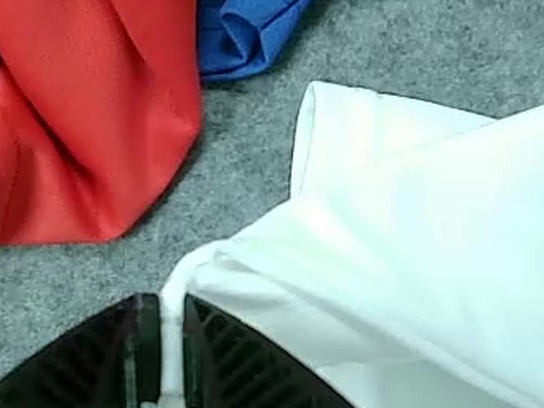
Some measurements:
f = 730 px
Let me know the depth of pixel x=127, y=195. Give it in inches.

7.3 in

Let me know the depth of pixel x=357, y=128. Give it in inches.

7.3 in

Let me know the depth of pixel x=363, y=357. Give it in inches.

6.8 in

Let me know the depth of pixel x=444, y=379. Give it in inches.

6.8 in

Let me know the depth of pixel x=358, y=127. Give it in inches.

7.3 in

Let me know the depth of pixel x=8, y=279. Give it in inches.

7.7 in

